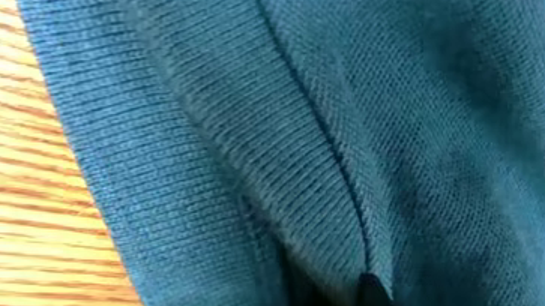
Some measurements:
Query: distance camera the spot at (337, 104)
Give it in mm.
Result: 88 millimetres.
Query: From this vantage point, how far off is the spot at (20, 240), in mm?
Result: 88 millimetres.
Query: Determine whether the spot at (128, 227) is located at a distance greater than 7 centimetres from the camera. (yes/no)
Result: Yes.
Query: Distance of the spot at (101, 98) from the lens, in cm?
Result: 7.8 centimetres.
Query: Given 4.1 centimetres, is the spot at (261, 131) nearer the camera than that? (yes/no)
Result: No.
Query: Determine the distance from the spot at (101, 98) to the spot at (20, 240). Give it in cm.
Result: 2.9 centimetres.
